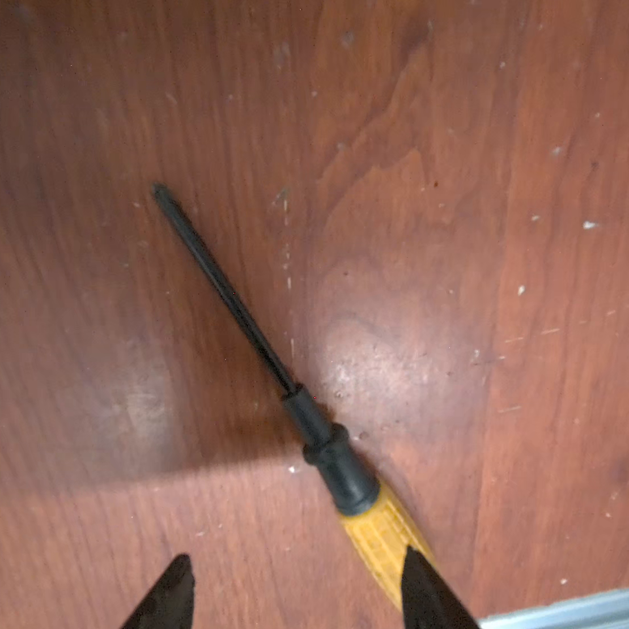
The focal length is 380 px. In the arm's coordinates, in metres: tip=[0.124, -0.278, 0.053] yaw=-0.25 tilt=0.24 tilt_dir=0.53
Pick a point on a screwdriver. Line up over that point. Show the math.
Screwdriver: pixel (375, 519)
Where the gripper would land: (283, 460)
Error right in the image ≈ 0.027 m
Error up in the image ≈ -0.011 m
Image right, in the arm's axes = (cos(yaw), sin(yaw)) = (cos(-0.25), sin(-0.25)) = (0.969, -0.247)
Image up, in the arm's axes = (-sin(yaw), cos(yaw)) = (0.247, 0.969)
Move = error right * image right + error up * image up = 0.027 * (0.969, -0.247) + (-0.011) * (0.247, 0.969) = (0.023, -0.017) m
New position = tip + move = (0.124, -0.278) + (0.023, -0.017) = (0.147, -0.295) m
Length of the move = sqrt(0.023^2 + (-0.017)^2) = 0.029 m
Lined up already (within 0.02 m)? 0.029 >= 0.02, so no
